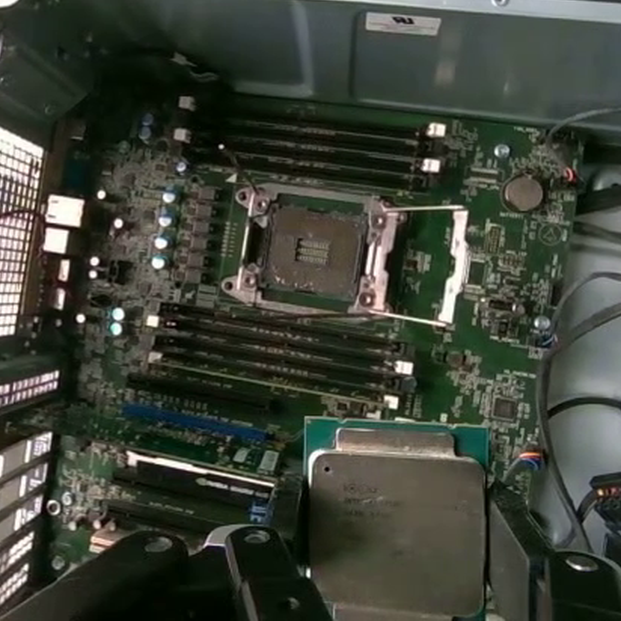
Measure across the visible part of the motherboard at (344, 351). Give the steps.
Real size ≈ 27.6 cm
Edge pixels: (66, 324), (534, 371)
Size in the image = sqrt((534 - 66)^2 + (371 - 324)^2) = 470 px
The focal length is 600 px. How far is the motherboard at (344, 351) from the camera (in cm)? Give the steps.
Distance = focal length * real size / size in the image = 600 * 27.6 / 470 = 35.2 cm
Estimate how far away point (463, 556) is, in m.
0.141
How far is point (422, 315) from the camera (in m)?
0.340
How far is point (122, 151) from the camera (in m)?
0.376
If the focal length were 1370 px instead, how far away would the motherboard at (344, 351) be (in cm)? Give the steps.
Distance = focal length * real size / size in the image = 1370 * 27.6 / 470 = 80.5 cm
